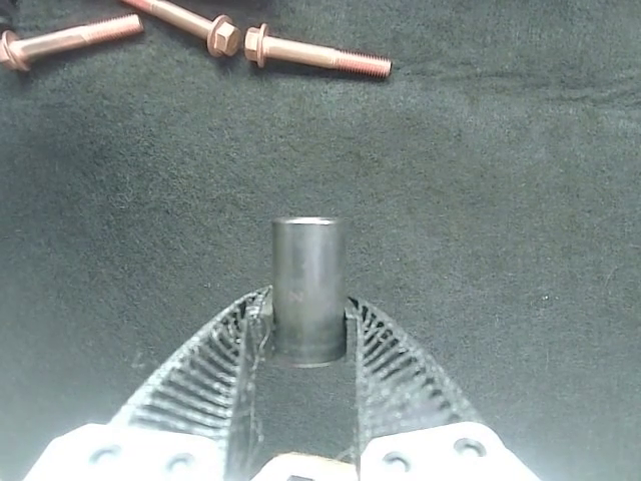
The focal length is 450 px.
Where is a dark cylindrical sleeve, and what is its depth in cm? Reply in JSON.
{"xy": [307, 262], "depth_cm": 11.2}
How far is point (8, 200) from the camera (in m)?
0.244
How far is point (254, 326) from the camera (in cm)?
11.1
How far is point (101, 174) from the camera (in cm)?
24.3
